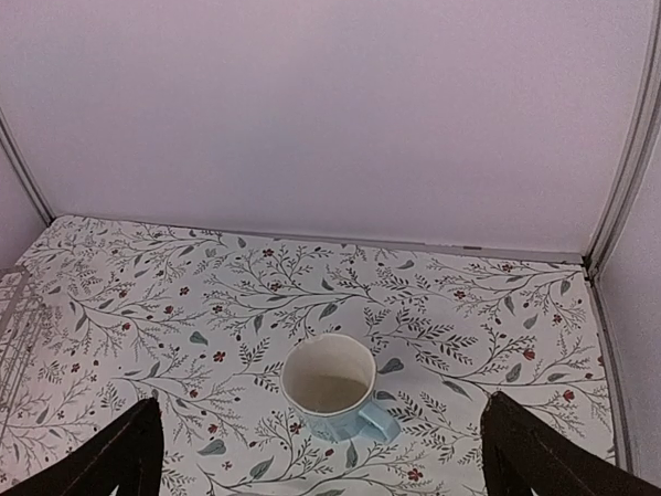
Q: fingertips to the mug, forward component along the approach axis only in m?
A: approx. 0.196 meters
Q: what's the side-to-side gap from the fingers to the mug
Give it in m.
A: 0.012 meters to the right
